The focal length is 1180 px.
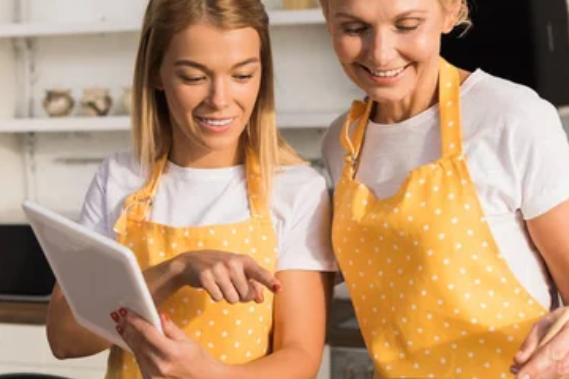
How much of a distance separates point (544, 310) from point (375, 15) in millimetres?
496

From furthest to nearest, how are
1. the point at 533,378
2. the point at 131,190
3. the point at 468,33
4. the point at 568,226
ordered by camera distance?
the point at 468,33, the point at 131,190, the point at 568,226, the point at 533,378

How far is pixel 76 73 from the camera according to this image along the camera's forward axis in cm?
425

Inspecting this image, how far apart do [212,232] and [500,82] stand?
1.67 ft

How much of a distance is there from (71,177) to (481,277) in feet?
9.05

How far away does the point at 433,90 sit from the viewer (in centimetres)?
181

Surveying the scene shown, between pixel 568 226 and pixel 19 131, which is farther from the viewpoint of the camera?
pixel 19 131

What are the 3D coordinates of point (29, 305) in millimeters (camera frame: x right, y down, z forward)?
(-837, 381, 3813)

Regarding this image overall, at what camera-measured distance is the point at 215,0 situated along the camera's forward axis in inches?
72.8

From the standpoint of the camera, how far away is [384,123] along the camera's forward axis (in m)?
1.87

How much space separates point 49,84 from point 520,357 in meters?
3.16

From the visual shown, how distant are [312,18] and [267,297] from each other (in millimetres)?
1823

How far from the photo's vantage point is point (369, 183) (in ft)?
6.05

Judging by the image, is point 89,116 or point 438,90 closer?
point 438,90

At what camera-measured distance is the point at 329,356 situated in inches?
129

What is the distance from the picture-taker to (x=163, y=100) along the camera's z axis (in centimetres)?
200

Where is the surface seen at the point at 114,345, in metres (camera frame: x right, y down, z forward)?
(-0.27, 0.25, 1.85)

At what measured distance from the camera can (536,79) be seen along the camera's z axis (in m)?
3.37

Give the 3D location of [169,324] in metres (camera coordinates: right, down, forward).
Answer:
(-0.16, 0.19, 1.60)

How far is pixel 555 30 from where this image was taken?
11.1 ft

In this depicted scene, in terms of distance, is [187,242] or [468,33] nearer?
[187,242]

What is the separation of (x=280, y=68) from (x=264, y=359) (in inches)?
90.1

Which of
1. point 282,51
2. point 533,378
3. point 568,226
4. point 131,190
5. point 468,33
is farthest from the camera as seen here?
point 282,51
